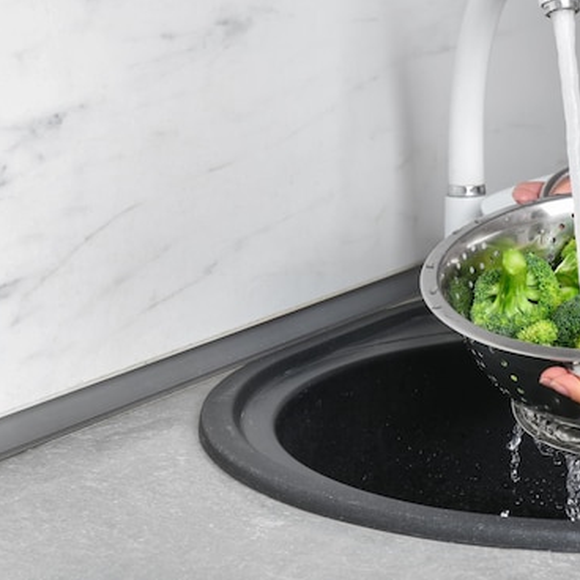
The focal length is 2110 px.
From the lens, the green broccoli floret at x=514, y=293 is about 1.30 m away.
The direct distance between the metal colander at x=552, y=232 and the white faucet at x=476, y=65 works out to 0.16 m.
